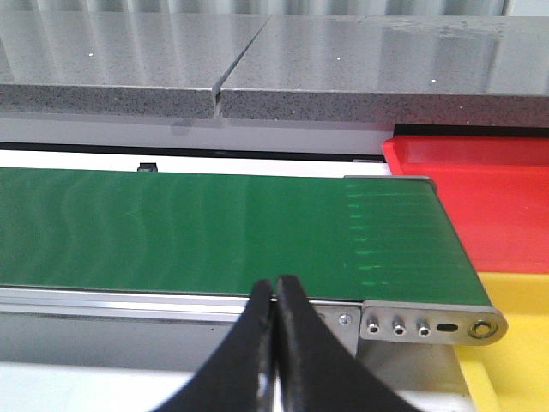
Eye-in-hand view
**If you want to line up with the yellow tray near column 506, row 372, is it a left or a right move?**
Right

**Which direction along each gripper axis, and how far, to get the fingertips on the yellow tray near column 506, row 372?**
6.0 inches to the right; 5.4 inches down; 5.0 inches forward

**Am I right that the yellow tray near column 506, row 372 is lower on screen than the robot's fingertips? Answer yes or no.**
Yes

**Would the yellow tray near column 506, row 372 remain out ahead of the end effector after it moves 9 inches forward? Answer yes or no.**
No

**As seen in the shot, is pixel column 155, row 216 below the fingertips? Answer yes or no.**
No

